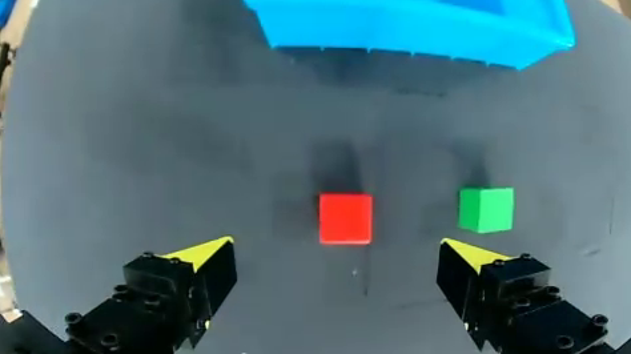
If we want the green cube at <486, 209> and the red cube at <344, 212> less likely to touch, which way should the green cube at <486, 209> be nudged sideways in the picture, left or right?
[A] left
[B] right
[B] right

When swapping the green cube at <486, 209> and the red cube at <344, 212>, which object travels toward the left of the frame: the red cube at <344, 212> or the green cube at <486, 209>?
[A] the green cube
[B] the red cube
[A] the green cube

